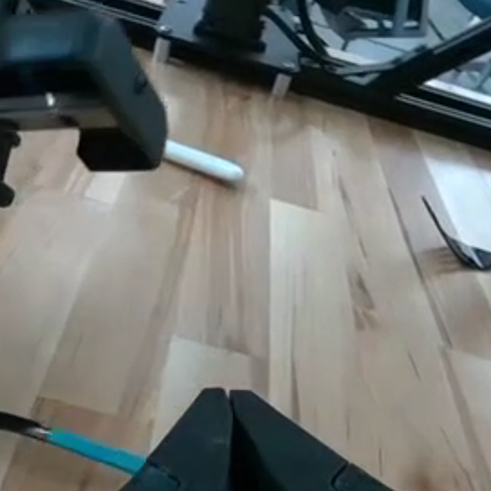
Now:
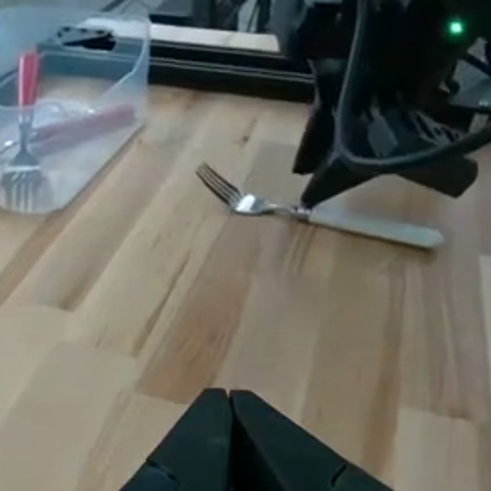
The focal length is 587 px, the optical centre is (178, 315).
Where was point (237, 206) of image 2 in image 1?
hidden
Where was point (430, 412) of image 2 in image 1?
[206, 343]
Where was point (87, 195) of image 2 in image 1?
out of view
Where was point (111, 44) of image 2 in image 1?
out of view
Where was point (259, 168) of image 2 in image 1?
hidden
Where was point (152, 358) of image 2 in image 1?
out of view
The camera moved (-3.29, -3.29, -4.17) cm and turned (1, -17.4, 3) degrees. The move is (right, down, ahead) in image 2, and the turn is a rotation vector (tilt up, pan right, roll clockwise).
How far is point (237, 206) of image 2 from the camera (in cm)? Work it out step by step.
Match in image 1: hidden, so can't triangulate
Depth by eye ≈ 41.4 cm
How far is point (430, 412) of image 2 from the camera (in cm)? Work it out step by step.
Match in image 1: (206, 343)
Lens distortion: small
With the camera's turn undone = (206, 343) rotated by (-1, 17.4, -3) degrees = (395, 349)
Disparity in y = 349 - 412 = -63 px
Pixels from centre = 349 - 315 = 34 px
Depth = (focal length · move down - pixels from centre · move ahead) / disparity = (587 · (-3.29) - 34 · (-4.17)) / (-63) = (-1931.23 - (-141.78)) / (-63) = -1789.45 / (-63) = 28.4 cm
